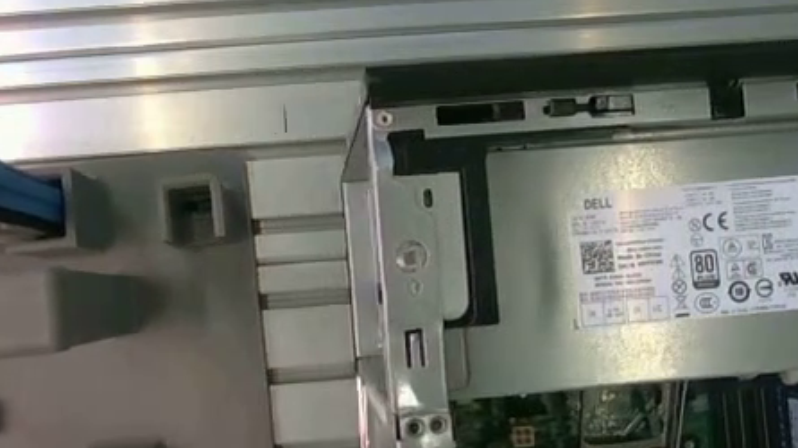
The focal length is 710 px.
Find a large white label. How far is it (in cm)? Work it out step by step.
Location: (721, 248)
Opposite edges: (686, 184), (698, 316)
Apparent span = sqrt((698 - 686)^2 + (316 - 184)^2) = 133 px
Real span ≈ 4.2 cm
Distance = focal length * real span / apparent span = 710 * 4.2 / 133 = 22.4 cm
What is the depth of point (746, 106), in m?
0.215
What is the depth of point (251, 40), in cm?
38.2
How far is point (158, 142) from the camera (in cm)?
37.8
